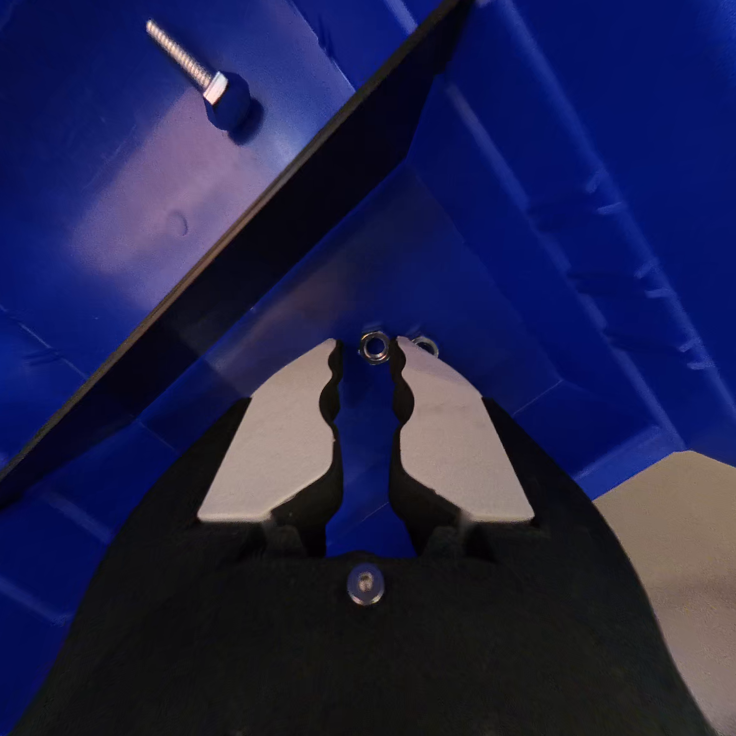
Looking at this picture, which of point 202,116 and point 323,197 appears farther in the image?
point 202,116

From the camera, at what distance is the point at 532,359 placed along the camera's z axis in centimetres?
15.4

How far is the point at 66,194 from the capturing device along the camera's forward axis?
0.438ft

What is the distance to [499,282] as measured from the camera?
13.8 centimetres

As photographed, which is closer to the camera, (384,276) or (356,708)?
(356,708)

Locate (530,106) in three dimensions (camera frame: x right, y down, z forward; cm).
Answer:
(3.5, -5.6, 6.6)

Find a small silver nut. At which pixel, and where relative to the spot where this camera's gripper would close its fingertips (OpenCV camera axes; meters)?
[374, 349], offset (0.003, 0.002, 0.011)

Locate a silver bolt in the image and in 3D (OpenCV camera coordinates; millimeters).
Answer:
(199, 75), at (-61, -105, 111)

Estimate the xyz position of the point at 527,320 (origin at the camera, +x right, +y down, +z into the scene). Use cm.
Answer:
(7.3, -2.2, 14.2)

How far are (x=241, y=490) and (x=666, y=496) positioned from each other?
0.779ft

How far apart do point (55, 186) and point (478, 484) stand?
20.0 centimetres

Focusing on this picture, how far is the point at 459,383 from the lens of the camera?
98 mm

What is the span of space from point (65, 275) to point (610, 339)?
22.6cm

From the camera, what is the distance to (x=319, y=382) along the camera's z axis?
0.099 m

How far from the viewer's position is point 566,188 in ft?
0.240

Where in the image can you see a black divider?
(278, 223)

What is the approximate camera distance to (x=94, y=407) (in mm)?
92

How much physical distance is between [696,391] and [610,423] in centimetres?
4.3

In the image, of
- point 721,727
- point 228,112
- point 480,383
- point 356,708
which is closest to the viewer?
point 356,708

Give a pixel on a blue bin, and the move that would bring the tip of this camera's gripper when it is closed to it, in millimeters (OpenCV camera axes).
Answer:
(557, 199), offset (48, -31, -65)

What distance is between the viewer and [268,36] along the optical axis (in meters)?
0.116
